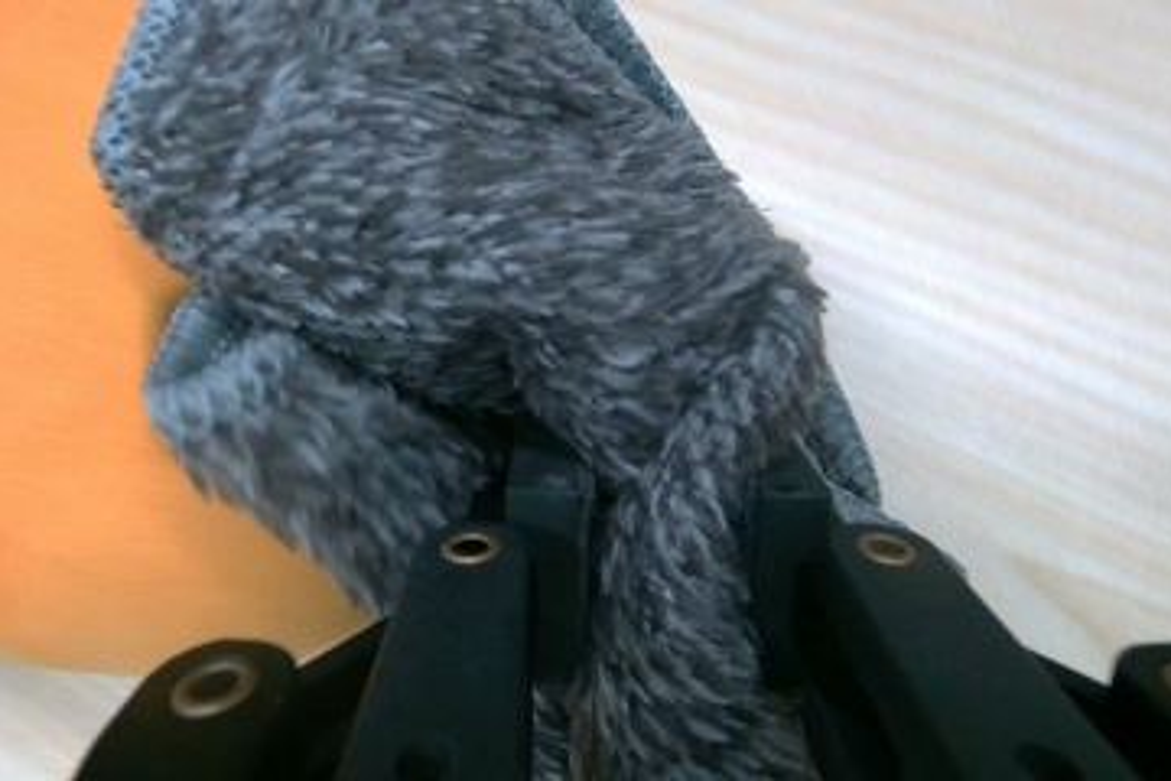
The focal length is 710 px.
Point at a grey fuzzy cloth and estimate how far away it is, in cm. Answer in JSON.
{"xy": [492, 278], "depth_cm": 8.0}
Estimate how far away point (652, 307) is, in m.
0.081
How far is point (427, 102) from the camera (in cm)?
8.6
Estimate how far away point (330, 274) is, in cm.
8.3
